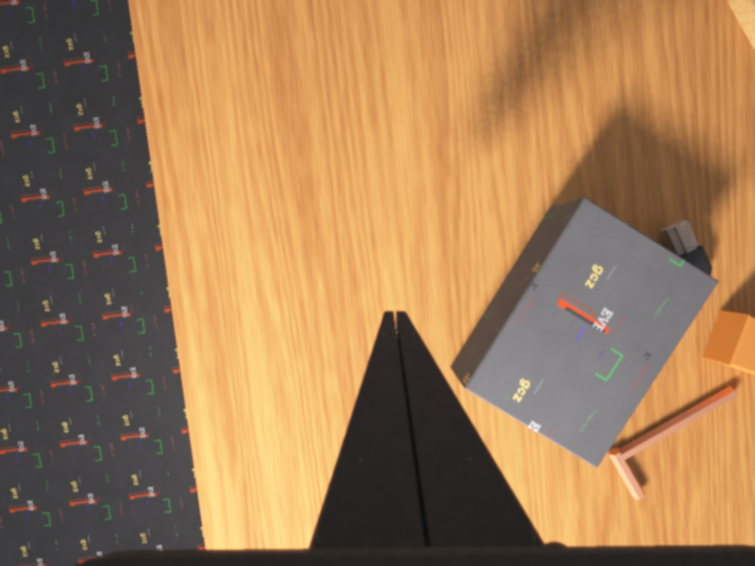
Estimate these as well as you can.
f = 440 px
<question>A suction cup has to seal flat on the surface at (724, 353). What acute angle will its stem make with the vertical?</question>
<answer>90°.</answer>
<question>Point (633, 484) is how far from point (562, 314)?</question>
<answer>11.8 cm.</answer>
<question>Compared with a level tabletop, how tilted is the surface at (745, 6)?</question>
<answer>90°.</answer>
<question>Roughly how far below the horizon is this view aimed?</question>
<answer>87°.</answer>
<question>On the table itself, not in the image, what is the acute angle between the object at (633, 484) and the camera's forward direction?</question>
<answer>62°.</answer>
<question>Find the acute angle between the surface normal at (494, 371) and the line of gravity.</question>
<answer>0°.</answer>
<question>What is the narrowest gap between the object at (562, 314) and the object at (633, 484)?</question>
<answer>2.7 cm.</answer>
